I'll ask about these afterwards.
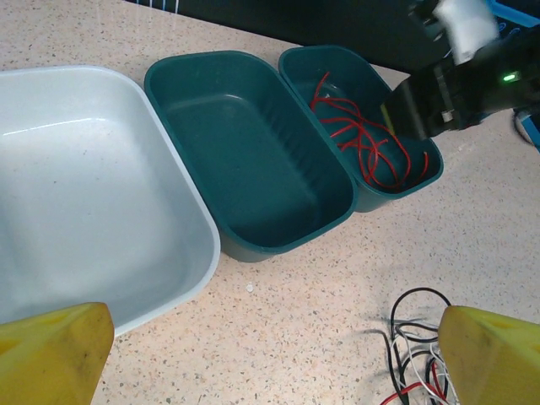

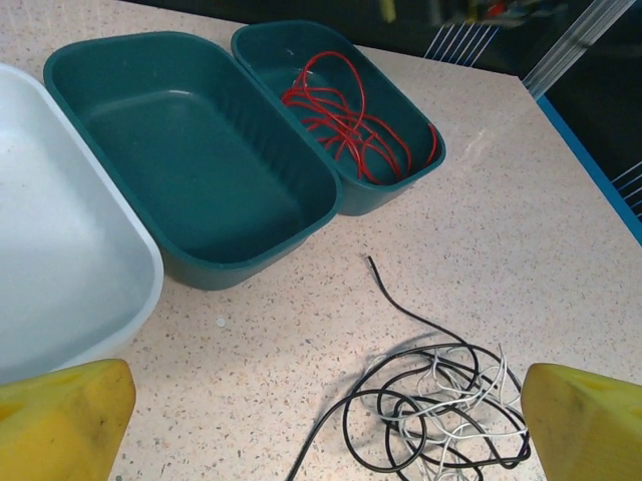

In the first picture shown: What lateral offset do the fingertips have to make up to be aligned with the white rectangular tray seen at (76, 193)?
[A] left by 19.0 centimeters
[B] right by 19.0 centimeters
[A] left by 19.0 centimeters
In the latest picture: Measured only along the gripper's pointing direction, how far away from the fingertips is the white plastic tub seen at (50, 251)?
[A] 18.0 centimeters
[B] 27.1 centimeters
[A] 18.0 centimeters
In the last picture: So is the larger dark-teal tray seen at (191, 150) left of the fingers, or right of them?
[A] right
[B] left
[B] left
